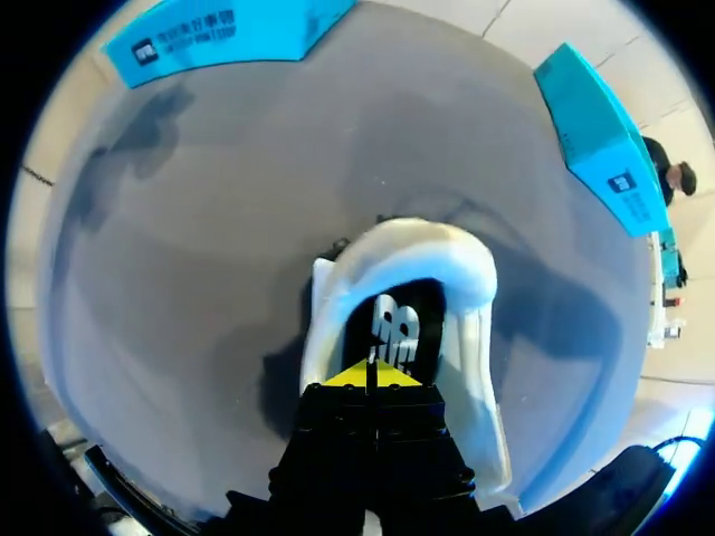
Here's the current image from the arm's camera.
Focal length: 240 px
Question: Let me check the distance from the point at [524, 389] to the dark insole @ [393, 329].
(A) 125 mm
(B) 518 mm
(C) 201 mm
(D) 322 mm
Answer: C

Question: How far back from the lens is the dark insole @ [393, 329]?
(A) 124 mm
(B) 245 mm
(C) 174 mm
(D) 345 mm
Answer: A

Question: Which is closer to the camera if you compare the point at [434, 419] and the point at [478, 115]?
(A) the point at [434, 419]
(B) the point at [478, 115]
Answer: A

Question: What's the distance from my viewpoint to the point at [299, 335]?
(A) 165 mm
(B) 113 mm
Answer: A

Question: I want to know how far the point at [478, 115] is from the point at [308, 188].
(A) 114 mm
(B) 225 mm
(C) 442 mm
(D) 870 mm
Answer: B

